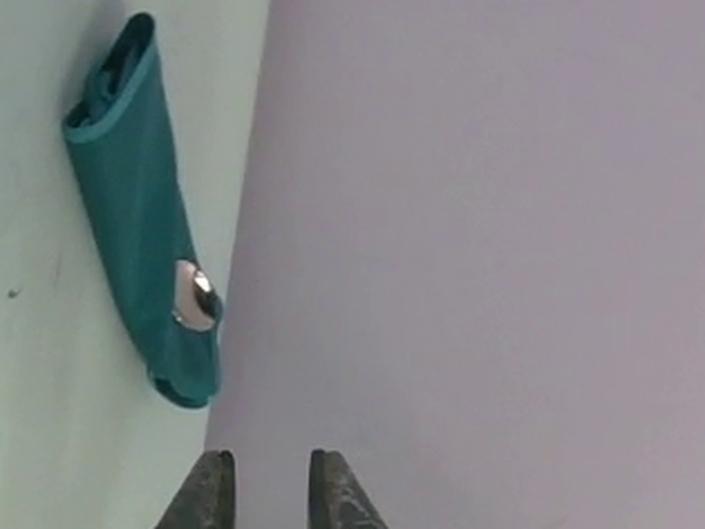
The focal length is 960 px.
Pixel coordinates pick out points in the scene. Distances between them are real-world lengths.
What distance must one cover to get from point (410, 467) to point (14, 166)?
1.599 feet

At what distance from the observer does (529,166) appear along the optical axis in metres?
0.830

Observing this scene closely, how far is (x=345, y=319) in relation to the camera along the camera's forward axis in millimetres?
842

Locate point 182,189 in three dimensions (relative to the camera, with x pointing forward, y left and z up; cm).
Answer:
(67.2, 12.0, 5.1)

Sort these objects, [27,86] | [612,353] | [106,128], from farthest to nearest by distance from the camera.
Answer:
[612,353] > [106,128] > [27,86]

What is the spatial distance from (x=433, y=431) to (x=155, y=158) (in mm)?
390

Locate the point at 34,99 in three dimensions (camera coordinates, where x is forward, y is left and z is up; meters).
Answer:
(0.451, 0.150, 0.077)

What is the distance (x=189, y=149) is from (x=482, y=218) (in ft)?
0.907

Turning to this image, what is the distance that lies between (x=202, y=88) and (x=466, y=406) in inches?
13.57

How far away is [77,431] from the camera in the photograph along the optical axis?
544mm

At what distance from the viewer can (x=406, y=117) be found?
2.785 ft

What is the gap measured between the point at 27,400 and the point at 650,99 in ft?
1.866

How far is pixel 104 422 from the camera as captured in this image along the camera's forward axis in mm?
583

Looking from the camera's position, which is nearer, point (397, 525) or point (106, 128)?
point (106, 128)

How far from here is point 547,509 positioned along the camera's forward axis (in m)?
0.804

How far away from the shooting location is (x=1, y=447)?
458 millimetres

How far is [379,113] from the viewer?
853 mm

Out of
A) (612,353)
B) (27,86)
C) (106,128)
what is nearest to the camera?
(27,86)

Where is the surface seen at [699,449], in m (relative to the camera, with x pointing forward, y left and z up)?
(0.790, -0.281, -0.151)

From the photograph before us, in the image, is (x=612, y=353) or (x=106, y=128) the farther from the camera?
(x=612, y=353)

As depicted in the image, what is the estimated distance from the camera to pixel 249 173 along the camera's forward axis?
0.865 m

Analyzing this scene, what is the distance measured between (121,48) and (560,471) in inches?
19.94
